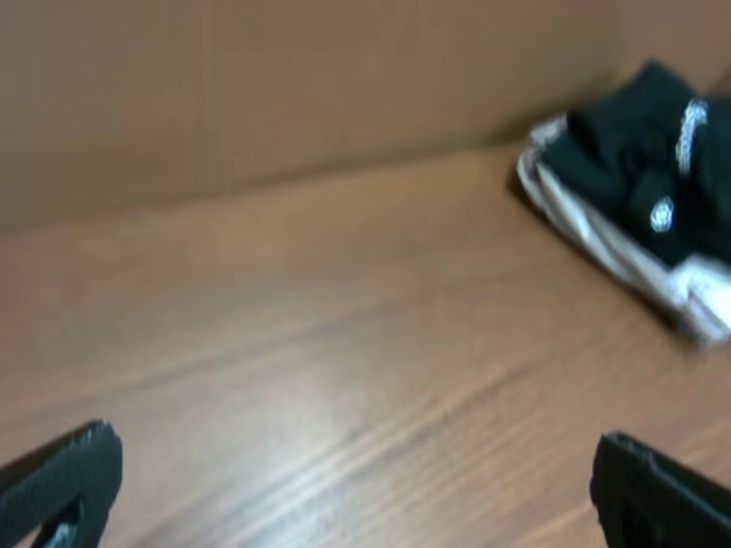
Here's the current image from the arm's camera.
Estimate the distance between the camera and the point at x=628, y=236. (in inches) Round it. Measured from the camera, the point at x=628, y=236 is 20 inches away.
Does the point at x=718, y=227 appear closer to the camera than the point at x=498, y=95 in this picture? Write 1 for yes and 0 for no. 1
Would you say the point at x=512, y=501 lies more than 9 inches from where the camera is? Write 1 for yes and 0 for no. 1
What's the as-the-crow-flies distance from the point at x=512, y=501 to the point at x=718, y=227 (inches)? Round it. A straight line from the point at x=512, y=501 to the point at x=718, y=227 would be 12 inches long.
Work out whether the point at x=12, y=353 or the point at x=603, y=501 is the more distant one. Comparing the point at x=12, y=353 with the point at x=603, y=501, the object at greater depth is the point at x=12, y=353.
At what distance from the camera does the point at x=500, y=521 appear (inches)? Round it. The point at x=500, y=521 appears at a camera distance of 15 inches.
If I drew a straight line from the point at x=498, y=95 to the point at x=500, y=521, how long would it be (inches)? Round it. The distance from the point at x=498, y=95 to the point at x=500, y=521 is 17 inches.
